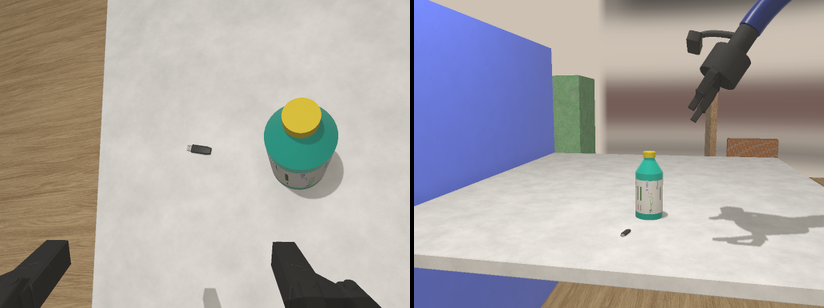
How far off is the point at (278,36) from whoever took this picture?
Close to 444 mm.
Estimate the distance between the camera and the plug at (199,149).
Approximately 423 mm.
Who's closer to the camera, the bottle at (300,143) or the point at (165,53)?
The nearer one is the bottle at (300,143).
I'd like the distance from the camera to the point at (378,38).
403 mm or so.
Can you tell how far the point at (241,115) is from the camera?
Around 426 mm.
